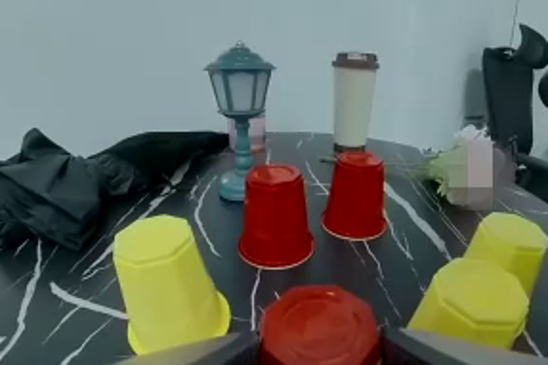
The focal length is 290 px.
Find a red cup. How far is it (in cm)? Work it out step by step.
Pixel: (275, 241)
Edge pixels: (243, 216), (306, 216)
Size in the image = 306 − 243 = 63 px
Actual size ≈ 5.5 cm
Distance from the camera = focal length × actual size / size in the image = 290 × 5.5 / 63 = 25.3 cm
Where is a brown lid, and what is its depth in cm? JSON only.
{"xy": [352, 62], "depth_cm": 48.7}
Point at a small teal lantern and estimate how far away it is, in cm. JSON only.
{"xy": [237, 75], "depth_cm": 30.1}
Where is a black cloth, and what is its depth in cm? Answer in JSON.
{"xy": [50, 193], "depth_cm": 23.2}
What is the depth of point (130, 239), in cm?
14.9
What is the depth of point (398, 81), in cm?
103.6
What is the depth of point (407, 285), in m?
0.235
